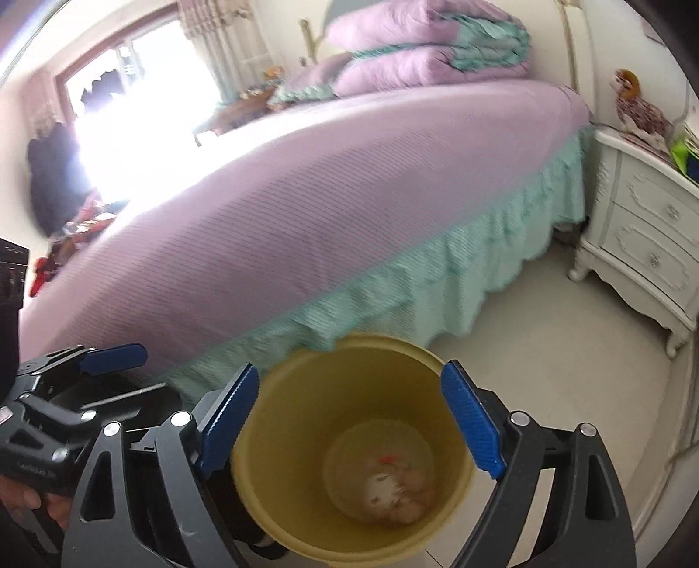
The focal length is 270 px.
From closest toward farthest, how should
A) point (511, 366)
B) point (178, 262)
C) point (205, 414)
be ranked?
1. point (205, 414)
2. point (178, 262)
3. point (511, 366)

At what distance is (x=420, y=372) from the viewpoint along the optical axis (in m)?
0.336

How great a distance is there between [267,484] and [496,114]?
0.623 meters

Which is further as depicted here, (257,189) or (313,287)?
(313,287)

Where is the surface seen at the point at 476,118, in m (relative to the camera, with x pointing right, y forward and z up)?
(0.181, 0.288, 0.247)

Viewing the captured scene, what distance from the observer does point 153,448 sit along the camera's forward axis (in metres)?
0.053

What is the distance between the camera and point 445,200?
0.314 metres

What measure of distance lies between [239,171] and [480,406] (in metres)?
0.276

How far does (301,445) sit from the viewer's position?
0.408 metres

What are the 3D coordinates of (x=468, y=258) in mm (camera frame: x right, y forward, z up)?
(190, 394, 56)

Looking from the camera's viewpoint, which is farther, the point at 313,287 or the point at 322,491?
the point at 322,491

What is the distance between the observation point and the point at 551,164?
39.8 cm

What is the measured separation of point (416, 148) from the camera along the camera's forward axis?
26.6 centimetres

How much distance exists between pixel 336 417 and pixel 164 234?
427 millimetres

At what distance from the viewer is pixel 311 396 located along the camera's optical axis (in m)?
0.402

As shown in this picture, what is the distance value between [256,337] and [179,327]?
9.1cm

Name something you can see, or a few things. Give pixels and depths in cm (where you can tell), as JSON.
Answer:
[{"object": "white nightstand", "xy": [647, 245]}, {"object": "bed", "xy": [306, 197], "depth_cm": 23.6}, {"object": "plush doll", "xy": [638, 109]}]

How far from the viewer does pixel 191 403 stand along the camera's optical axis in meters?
0.287
